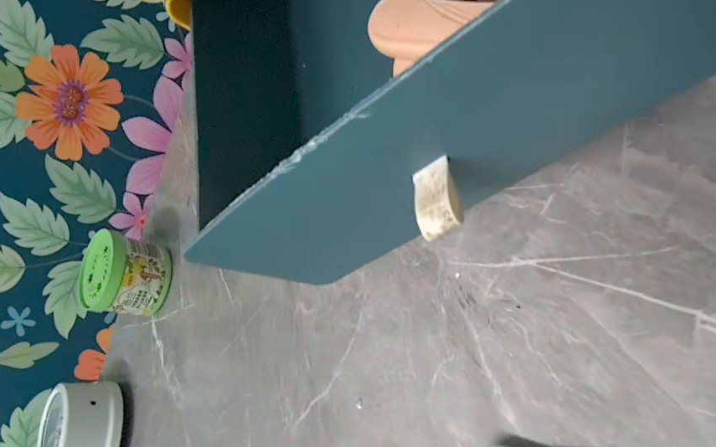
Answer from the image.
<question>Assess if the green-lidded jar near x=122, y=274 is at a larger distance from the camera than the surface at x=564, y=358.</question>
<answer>yes</answer>
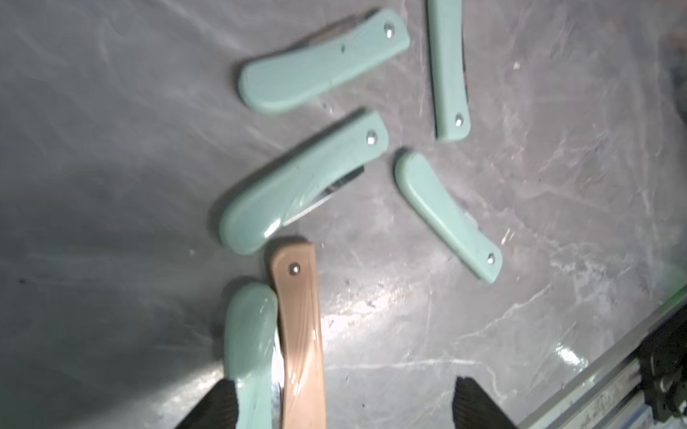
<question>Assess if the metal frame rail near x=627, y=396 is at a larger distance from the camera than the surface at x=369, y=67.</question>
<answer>yes</answer>
